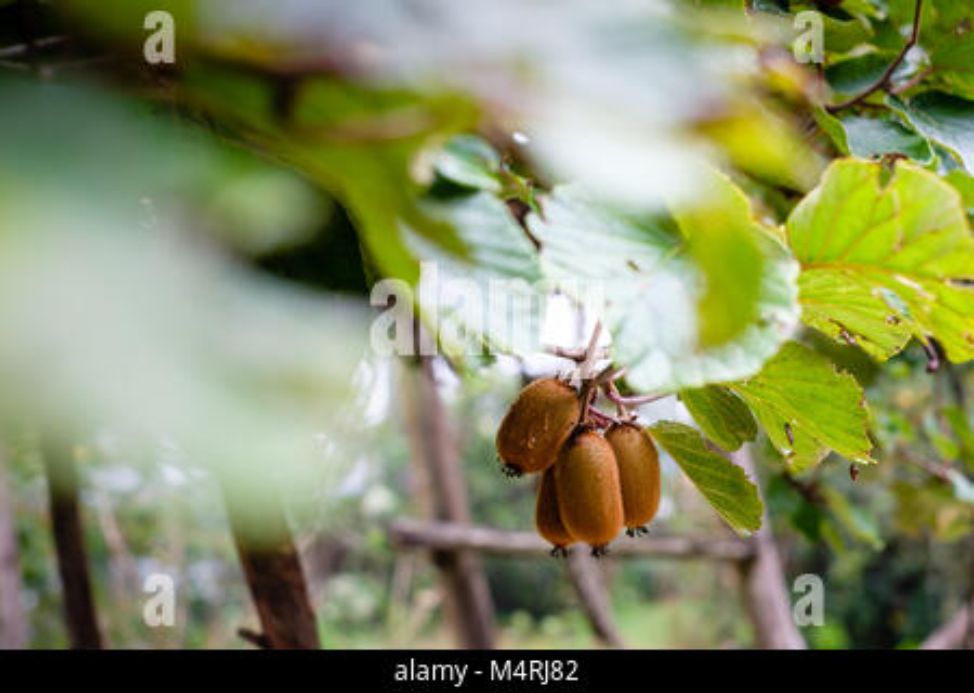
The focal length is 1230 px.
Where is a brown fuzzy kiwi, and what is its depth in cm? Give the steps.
Position in the image: (589, 490)
Endpoints: (581, 434), (598, 551)
Size in pixels = sqrt((598 - 581)**2 + (551 - 434)**2) = 118 px
True size ~ 7.0 cm
Depth = focal length * true size / size in pixels = 1230 * 7.0 / 118 = 73.0 cm
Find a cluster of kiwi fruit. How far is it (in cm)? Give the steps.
Position in the image: (578, 466)
Endpoints: (518, 397), (639, 533)
Size in pixels = sqrt((639 - 518)**2 + (533 - 397)**2) = 182 px
True size ~ 11.0 cm
Depth = focal length * true size / size in pixels = 1230 * 11.0 / 182 = 74.3 cm
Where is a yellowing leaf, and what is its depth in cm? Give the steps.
Position in the image: (808, 408)
Endpoints: (762, 369), (871, 460)
Size in pixels = sqrt((871 - 762)**2 + (460 - 369)**2) = 142 px
True size ~ 8.6 cm
Depth = focal length * true size / size in pixels = 1230 * 8.6 / 142 = 74.5 cm
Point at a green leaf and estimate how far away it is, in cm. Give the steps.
Position in the image: (659, 293)
Endpoints: (529, 219), (771, 354)
Size in pixels = sqrt((771 - 529)**2 + (354 - 219)**2) = 277 px
True size ~ 13.6 cm
Depth = focal length * true size / size in pixels = 1230 * 13.6 / 277 = 60.4 cm
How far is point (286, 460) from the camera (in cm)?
38.7
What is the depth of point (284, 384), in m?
0.40
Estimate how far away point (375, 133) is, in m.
0.42
